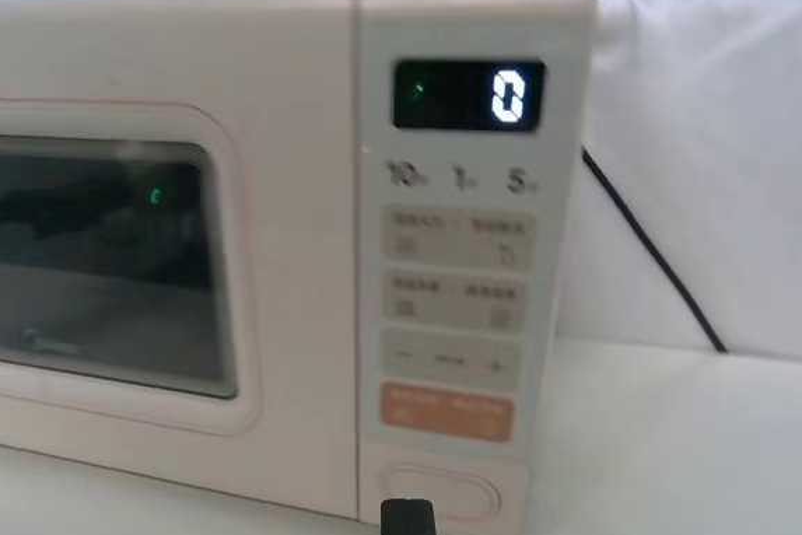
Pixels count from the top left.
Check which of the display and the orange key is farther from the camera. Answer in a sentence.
The orange key is further away.
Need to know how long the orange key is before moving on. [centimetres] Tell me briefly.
Best guess, 5.8 centimeters.
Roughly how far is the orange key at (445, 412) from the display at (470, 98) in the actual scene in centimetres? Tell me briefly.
Roughly 12.8 centimeters in a straight line.
